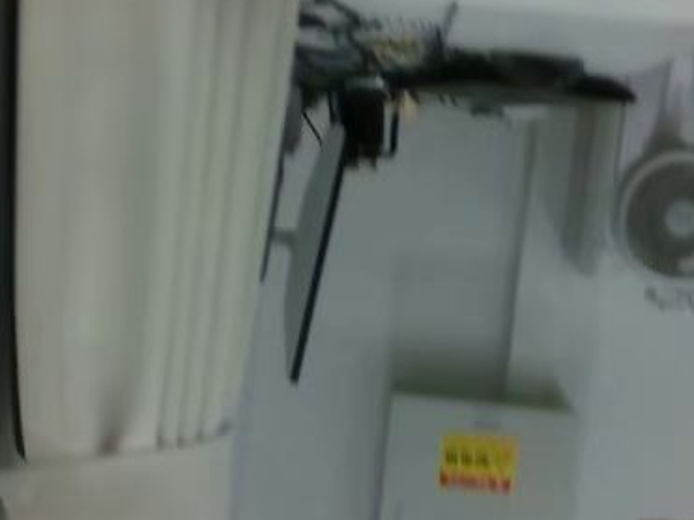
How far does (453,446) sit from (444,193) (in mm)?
745

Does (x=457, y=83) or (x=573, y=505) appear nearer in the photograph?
(x=457, y=83)

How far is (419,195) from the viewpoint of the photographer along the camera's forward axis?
3.297 meters

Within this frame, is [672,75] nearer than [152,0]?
No

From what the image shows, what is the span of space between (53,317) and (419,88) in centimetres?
124.6

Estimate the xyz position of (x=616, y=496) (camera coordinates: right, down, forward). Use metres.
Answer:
(0.784, 0.692, 3.346)

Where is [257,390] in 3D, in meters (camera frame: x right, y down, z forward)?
(-0.269, 0.390, 3.387)

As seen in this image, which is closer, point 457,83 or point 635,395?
point 457,83

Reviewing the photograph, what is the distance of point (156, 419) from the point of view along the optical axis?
804mm

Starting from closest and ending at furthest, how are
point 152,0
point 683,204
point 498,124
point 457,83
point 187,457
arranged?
point 152,0 < point 187,457 < point 457,83 < point 683,204 < point 498,124

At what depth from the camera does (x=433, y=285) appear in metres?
3.324

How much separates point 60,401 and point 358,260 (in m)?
2.563

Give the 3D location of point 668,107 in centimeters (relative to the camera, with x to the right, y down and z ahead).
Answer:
(79.4, -37.7, 287.8)

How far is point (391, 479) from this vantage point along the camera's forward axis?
3.376 m

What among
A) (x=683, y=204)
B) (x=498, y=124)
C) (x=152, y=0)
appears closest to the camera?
(x=152, y=0)

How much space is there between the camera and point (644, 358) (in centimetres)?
330.7

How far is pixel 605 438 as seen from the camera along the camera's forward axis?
3333 mm

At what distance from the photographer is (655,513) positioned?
334.3cm

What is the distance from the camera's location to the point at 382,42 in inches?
64.49

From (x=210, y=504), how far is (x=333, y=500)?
8.555ft

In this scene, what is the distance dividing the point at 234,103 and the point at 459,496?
2726 mm

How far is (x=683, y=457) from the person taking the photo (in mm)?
3325

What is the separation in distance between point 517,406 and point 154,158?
8.846ft
